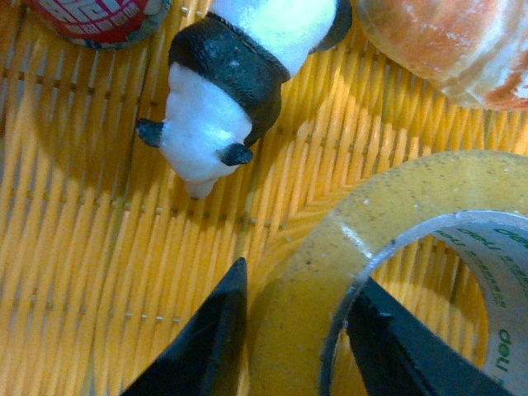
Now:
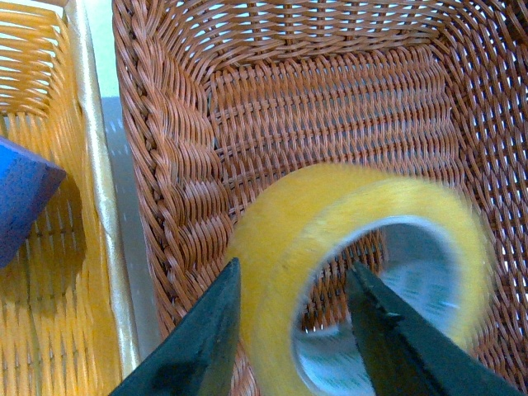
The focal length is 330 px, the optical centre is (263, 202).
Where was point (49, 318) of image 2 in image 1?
out of view
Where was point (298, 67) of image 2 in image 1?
out of view
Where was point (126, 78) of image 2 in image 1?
out of view
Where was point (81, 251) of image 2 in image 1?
out of view
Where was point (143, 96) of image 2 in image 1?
out of view
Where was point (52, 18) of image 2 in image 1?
out of view
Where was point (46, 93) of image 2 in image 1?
out of view
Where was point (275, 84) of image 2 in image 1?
out of view
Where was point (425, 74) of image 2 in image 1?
out of view
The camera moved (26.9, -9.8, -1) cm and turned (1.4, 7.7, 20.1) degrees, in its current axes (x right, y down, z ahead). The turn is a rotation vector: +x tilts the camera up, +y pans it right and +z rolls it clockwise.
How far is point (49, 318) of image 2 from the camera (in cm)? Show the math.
Match in image 1: out of view, so can't triangulate
Estimated depth ≈ 17.6 cm
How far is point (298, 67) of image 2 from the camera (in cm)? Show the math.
Match in image 1: out of view, so can't triangulate
Estimated depth ≈ 21.5 cm
